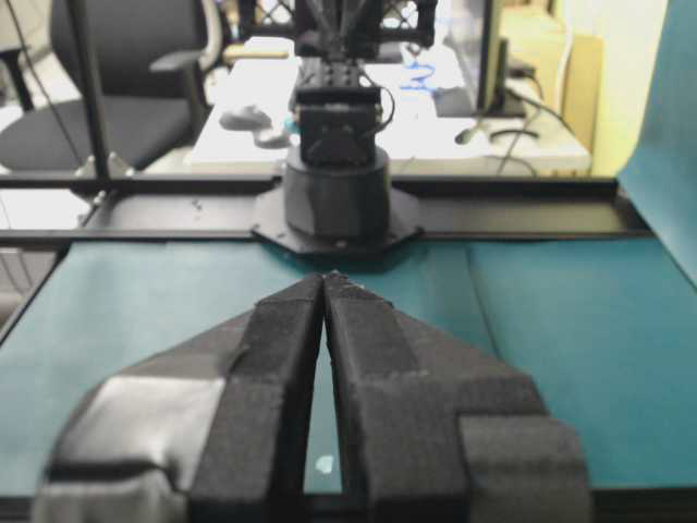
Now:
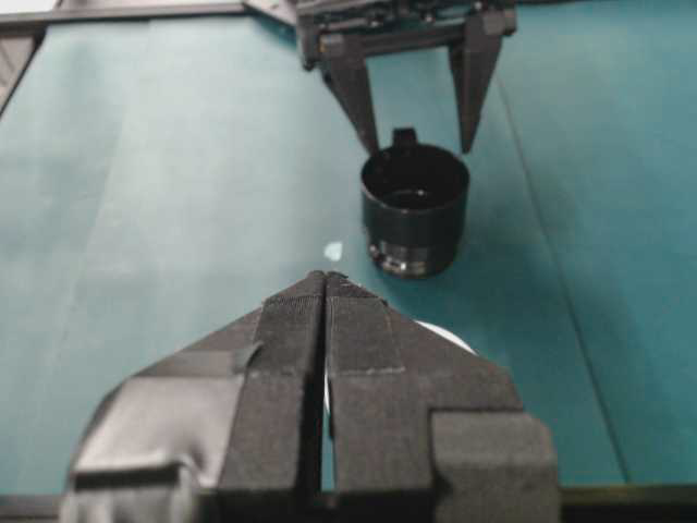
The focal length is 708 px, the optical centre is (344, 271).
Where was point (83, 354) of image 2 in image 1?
out of view
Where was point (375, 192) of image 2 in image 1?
hidden
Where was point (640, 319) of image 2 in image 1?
out of view
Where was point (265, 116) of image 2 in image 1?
hidden
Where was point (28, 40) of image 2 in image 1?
[52, 254]
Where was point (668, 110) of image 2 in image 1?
[641, 340]
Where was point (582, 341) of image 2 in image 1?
out of view
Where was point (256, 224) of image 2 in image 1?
hidden
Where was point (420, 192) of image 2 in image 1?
hidden
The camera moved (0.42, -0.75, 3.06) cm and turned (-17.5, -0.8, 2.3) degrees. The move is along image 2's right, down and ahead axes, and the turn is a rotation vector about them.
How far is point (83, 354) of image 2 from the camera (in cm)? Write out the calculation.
Same point in image 1: out of view, so can't triangulate
Depth: about 45.6 cm
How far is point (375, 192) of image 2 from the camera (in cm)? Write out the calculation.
Same point in image 1: hidden, so can't triangulate
Depth: about 48.1 cm
